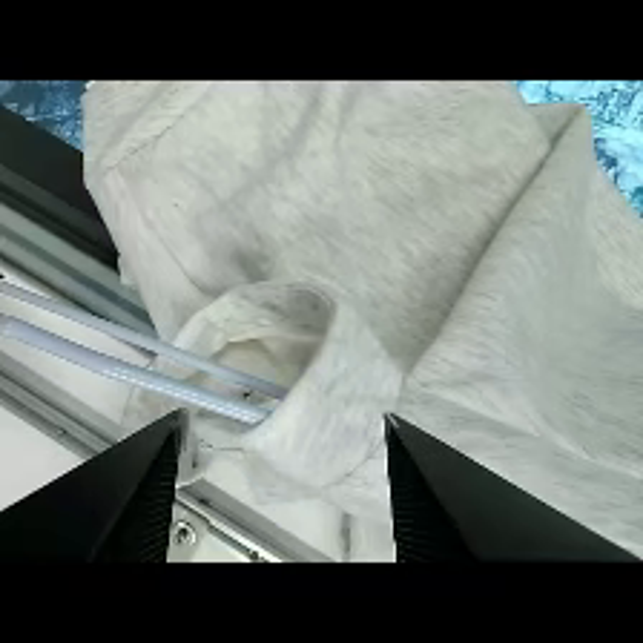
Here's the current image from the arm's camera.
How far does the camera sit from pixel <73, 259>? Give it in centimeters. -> 52.0
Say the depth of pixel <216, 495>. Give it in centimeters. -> 51.6
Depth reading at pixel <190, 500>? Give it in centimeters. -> 51.2
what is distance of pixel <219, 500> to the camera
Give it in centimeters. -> 51.5
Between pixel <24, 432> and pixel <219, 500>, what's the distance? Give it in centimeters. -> 19.2
